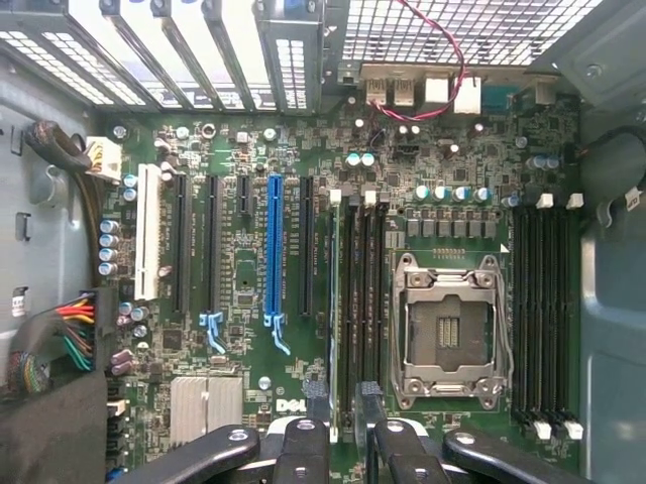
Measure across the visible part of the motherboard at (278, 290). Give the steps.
Actual span ~ 30.9 cm
Endpoints: (118, 292), (577, 287)
Span in pixels = sqrt((577 - 118)**2 + (292 - 287)**2) = 459 px
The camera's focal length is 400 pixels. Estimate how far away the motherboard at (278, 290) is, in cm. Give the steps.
Distance = focal length * actual span / span in pixels = 400 * 30.9 / 459 = 26.9 cm
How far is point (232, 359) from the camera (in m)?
0.264
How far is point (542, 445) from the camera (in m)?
0.267
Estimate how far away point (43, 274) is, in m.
0.220
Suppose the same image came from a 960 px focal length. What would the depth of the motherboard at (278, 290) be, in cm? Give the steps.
Distance = focal length * actual span / span in pixels = 960 * 30.9 / 459 = 64.6 cm
